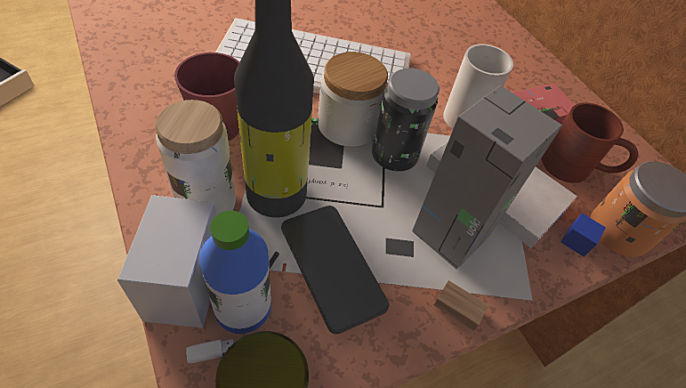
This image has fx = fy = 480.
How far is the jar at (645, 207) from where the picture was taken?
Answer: 21.1 inches
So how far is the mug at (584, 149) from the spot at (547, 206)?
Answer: 3.6 inches
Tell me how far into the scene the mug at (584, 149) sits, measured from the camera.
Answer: 24.2 inches
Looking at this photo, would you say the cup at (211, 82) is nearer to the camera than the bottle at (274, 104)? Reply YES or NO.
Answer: NO
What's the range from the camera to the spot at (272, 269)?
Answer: 21.3 inches
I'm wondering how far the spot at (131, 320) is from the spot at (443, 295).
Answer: 40.4 inches
